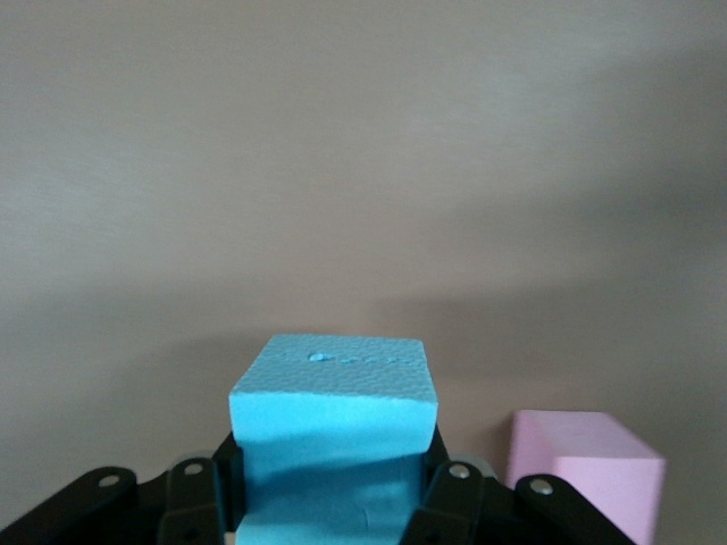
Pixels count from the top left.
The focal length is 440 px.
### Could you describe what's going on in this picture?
Black gripper fingers reach in from the bottom of the view, with a bright blue block between them. A pale purple block sits off to the right, behind one of the fingers. The rest of the scene is a plain, greyish surface with soft shadows.

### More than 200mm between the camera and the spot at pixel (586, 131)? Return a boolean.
true

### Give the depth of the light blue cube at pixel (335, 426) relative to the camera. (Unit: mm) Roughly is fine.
125mm or so.

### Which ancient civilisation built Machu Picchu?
The Inca civilisation built Machu Picchu in the 15th century.

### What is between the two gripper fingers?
A foam-like block is between the two gripper fingers.

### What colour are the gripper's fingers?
Black

